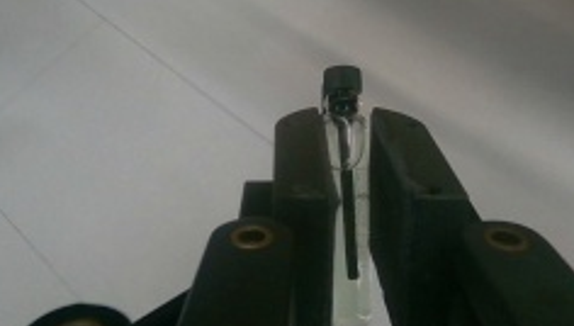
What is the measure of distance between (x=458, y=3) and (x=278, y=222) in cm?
19.1

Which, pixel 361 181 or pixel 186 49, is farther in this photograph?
pixel 186 49

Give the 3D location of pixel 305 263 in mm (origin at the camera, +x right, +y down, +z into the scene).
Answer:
(3, 15, 80)

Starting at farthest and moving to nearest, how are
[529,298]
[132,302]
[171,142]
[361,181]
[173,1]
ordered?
[173,1], [171,142], [132,302], [361,181], [529,298]

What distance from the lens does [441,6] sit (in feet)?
0.766

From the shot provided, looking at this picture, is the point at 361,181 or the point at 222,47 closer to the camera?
the point at 361,181

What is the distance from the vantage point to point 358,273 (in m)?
0.090

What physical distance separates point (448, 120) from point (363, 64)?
44 millimetres

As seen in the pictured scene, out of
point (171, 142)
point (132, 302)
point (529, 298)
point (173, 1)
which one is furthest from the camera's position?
point (173, 1)

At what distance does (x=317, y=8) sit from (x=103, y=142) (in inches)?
4.48

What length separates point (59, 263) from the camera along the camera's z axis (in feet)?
0.686

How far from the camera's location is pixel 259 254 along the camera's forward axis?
69mm

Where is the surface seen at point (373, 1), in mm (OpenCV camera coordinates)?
(40, -75, 240)

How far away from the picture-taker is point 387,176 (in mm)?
86

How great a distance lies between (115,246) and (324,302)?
14.7 cm

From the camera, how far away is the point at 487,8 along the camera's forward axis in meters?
0.229

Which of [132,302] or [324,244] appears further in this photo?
[132,302]

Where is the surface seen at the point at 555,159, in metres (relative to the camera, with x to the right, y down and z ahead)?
(0.101, -0.001, 0.197)

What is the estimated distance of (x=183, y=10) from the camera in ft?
0.836

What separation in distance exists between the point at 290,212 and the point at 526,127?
0.158 meters

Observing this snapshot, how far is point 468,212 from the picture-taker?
75mm

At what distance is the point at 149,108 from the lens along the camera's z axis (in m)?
0.234

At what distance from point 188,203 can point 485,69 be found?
133 mm
